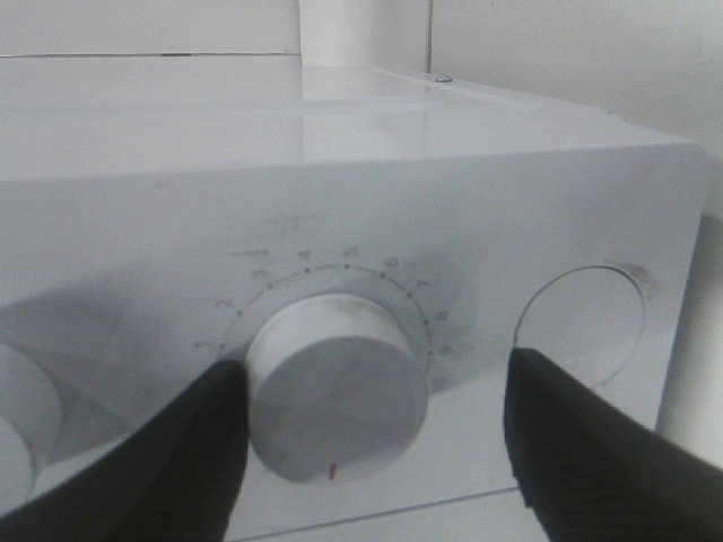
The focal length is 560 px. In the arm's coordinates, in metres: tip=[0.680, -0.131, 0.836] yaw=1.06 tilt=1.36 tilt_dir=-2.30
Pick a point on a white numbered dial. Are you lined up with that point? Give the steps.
White numbered dial: pixel (333, 384)
Where the gripper would land if lowered straight down: (362, 397)
Offset right in the picture ≈ 0.009 m (measured in the arm's xy plane; from this camera angle, the point appears left of the landing spot)
Offset up in the picture ≈ 0.007 m
Picture right, in the arm's axes = (cos(yaw), sin(yaw)) = (cos(1.06), sin(1.06)) = (0.489, 0.872)
Picture up, in the arm's axes = (-sin(yaw), cos(yaw)) = (-0.872, 0.489)
Move = offset right * picture right + offset up * picture up = 0.009 * (0.489, 0.872) + 0.007 * (-0.872, 0.489) = (-0.002, 0.011) m
Goal = tip + move = (0.680, -0.131) + (-0.002, 0.011) = (0.678, -0.120) m
Length of the move = sqrt((-0.002)^2 + 0.011^2) = 0.011 m
Lined up (within 0.02 m)? 0.011 < 0.02, so yes
